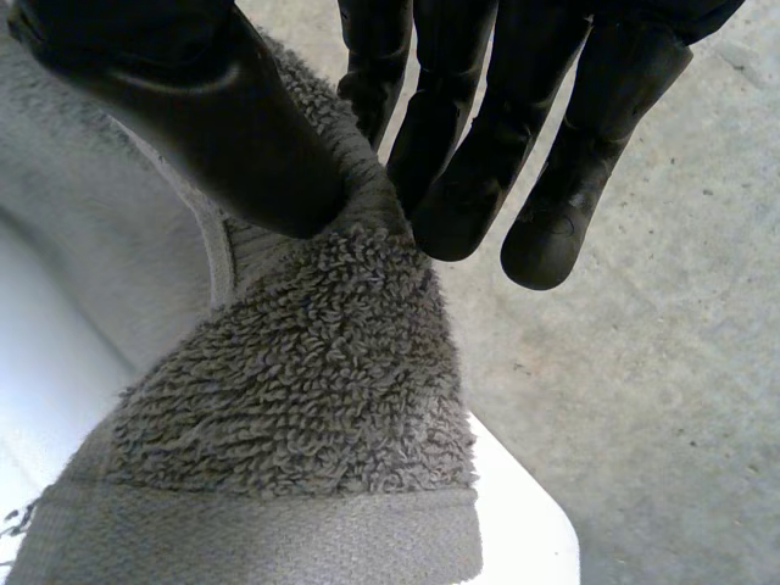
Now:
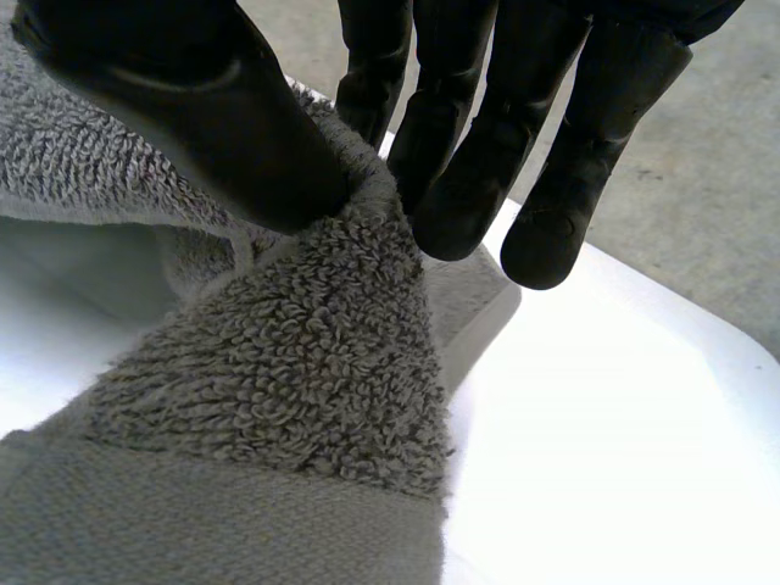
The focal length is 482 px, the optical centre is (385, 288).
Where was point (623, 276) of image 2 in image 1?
[481, 444]
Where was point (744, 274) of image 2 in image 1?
[574, 468]
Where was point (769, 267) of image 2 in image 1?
[593, 468]
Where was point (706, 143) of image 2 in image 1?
[566, 359]
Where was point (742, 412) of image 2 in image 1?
out of view
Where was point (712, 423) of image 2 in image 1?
out of view
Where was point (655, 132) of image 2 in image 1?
[532, 338]
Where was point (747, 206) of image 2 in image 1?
[586, 416]
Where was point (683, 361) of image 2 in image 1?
[495, 536]
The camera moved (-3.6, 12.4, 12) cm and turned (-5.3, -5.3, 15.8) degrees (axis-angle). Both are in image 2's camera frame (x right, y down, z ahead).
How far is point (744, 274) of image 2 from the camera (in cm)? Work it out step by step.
In image 1: (574, 468)
Lens distortion: small
Corrected for the turn = (574, 468) rotated by (5.3, 5.3, -15.8) degrees = (659, 361)
Disparity in y = 361 - 274 = 87 px
Pixels from centre = 361 - 288 = 73 px
Depth = (focal length · move down - pixels from centre · move ahead) / disparity = (482 · 12.4 - 73 · 12) / 87 = (5976.8 - 876) / 87 = 5100.8 / 87 = 58.6 cm
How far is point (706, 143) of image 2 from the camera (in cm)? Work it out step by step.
In image 1: (566, 359)
Lens distortion: small
Corrected for the turn = (566, 359) rotated by (5.3, 5.3, -15.8) degrees = (624, 257)
Disparity in y = 257 - 143 = 114 px
Pixels from centre = 257 - 288 = -31 px
Depth = (focal length · move down - pixels from centre · move ahead) / disparity = (482 · 12.4 - (-31) · 12) / 114 = (5976.8 - (-372)) / 114 = 6348.8 / 114 = 55.7 cm
